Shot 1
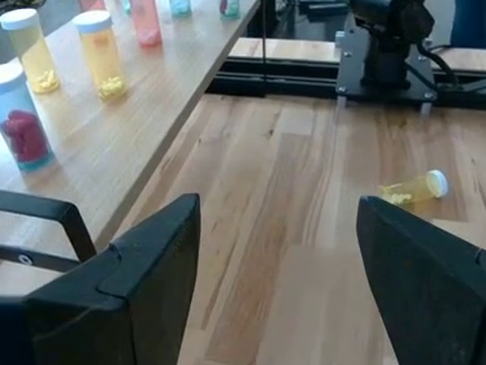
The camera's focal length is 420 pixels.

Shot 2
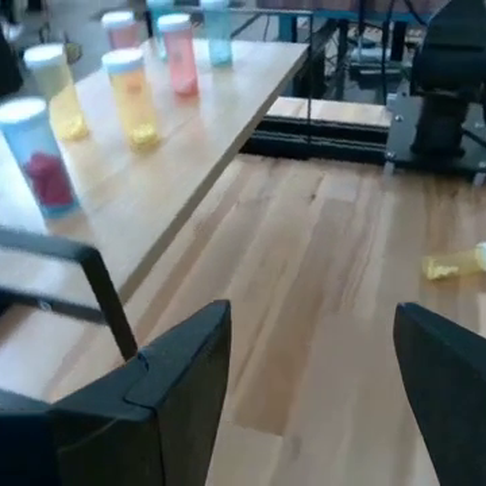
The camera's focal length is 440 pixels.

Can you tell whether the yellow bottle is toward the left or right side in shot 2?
left
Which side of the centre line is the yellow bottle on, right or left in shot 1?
left
